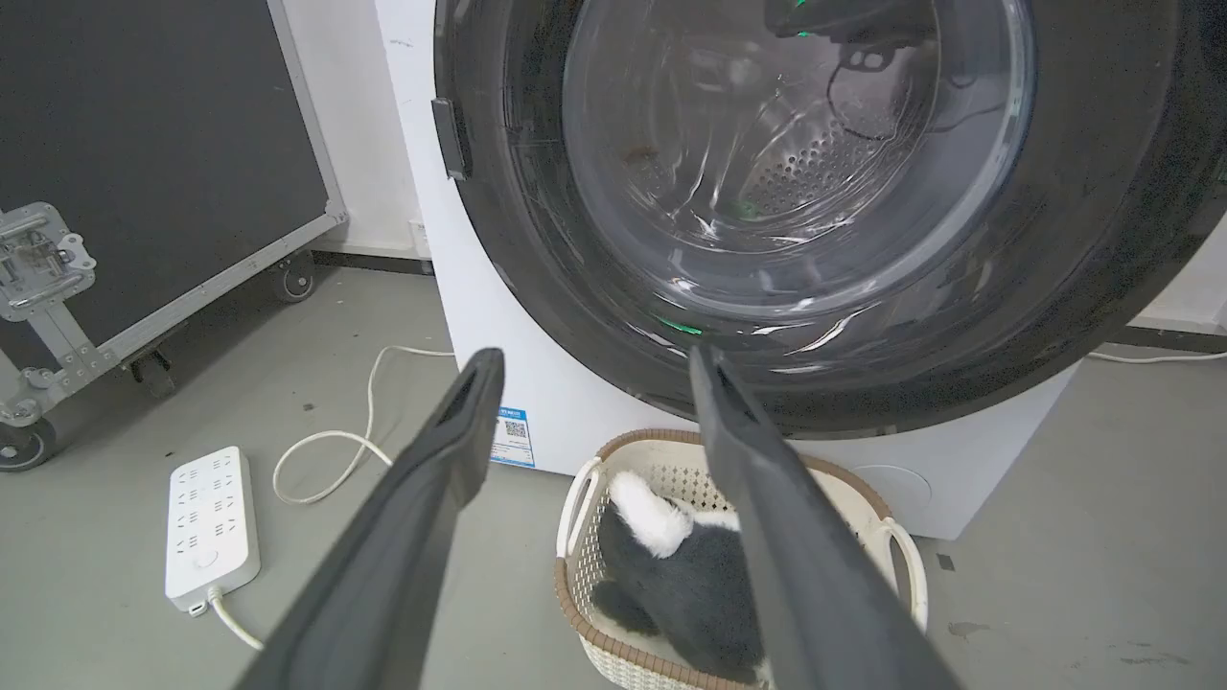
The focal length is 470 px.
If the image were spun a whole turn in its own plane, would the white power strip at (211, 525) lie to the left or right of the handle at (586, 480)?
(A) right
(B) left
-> (B)
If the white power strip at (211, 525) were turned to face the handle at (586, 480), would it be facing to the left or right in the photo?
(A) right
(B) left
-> (A)
